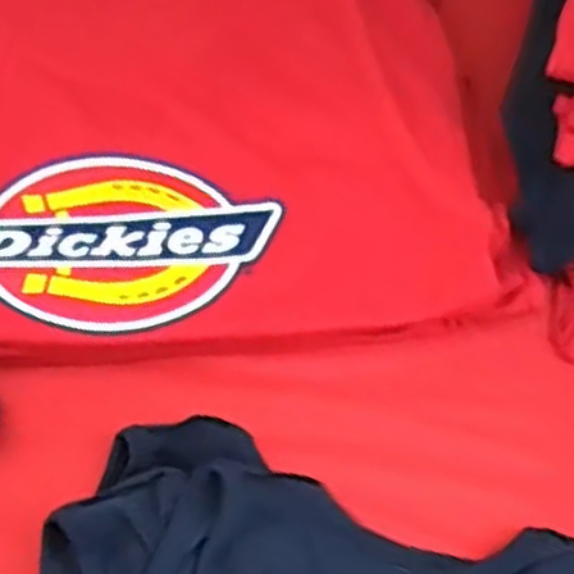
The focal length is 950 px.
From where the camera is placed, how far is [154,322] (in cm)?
64.0

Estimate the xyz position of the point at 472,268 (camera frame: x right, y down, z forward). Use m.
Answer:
(0.118, -0.010, 0.653)

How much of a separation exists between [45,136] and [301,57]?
0.19 meters

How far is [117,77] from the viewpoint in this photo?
0.71 metres

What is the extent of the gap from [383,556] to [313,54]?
35.5 cm

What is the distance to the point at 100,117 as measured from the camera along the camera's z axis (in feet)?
2.28

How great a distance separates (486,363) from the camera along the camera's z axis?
0.67 meters

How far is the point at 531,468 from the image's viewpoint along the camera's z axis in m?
0.63

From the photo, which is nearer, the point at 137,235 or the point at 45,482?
the point at 45,482

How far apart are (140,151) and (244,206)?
0.09 m

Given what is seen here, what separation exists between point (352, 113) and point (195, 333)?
7.40 inches

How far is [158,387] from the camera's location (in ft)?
2.07

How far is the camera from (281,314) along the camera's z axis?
64.6 cm

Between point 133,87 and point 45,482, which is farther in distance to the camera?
point 133,87

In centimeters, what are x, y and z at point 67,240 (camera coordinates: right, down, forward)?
(-15.1, -3.3, 65.5)

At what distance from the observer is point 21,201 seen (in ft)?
2.18

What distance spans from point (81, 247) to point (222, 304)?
10.5 cm

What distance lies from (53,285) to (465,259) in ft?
0.89

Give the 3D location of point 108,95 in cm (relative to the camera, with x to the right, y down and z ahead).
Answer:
(-12.9, -13.6, 70.1)

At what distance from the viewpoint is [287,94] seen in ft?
2.31
